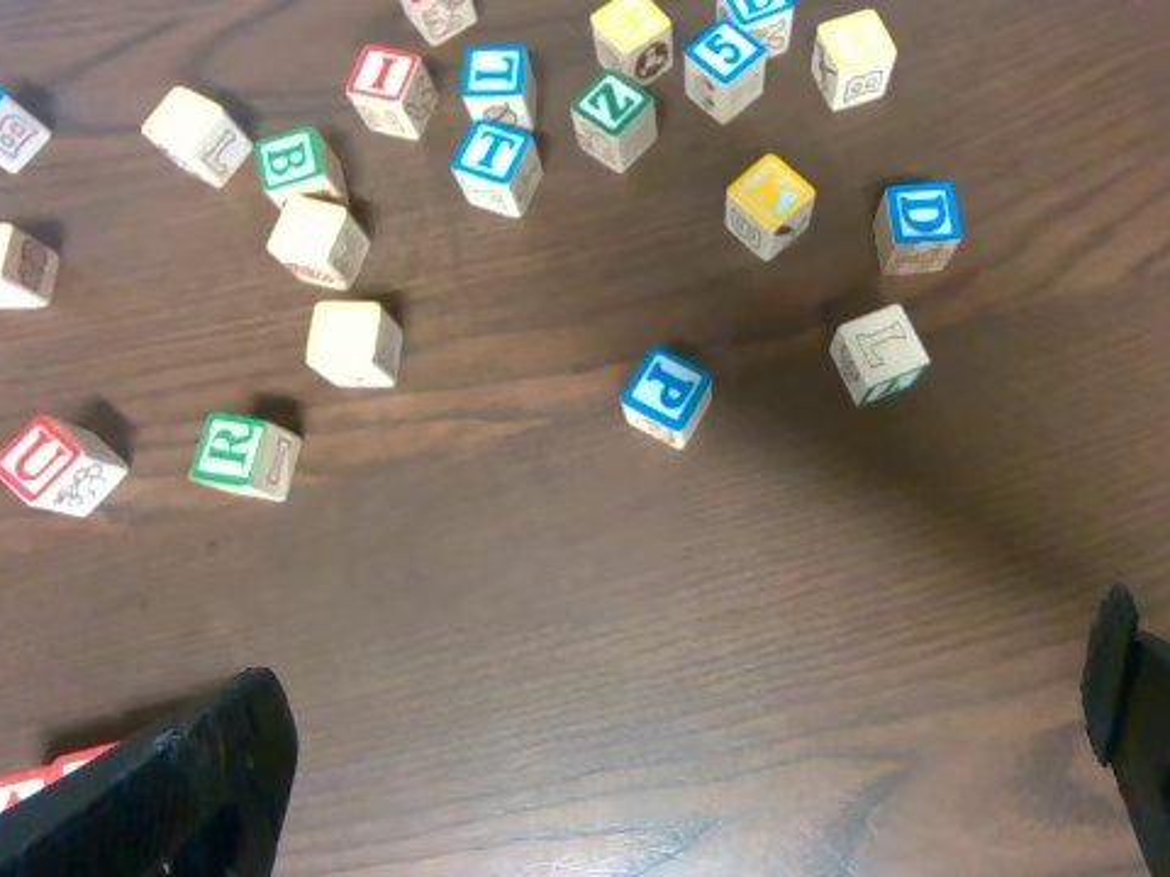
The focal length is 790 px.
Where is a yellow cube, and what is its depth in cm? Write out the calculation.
Position in the image: (771, 196)
Edge pixels: (740, 237), (800, 176)
Size in the image = √((800 - 740)² + (237 - 176)²) = 86 px
Physical size ≈ 3.8 cm
Depth = focal length × physical size / size in the image = 790 × 3.8 / 86 = 34.9 cm
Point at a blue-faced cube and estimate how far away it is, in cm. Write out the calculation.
Position in the image: (917, 227)
Edge pixels: (914, 183), (922, 270)
Size in the image = √((922 - 914)² + (270 - 183)²) = 87 px
Physical size ≈ 4.0 cm
Depth = focal length × physical size / size in the image = 790 × 4.0 / 87 = 36.3 cm
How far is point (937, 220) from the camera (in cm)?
35.4
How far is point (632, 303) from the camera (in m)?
0.381
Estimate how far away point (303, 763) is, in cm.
32.9
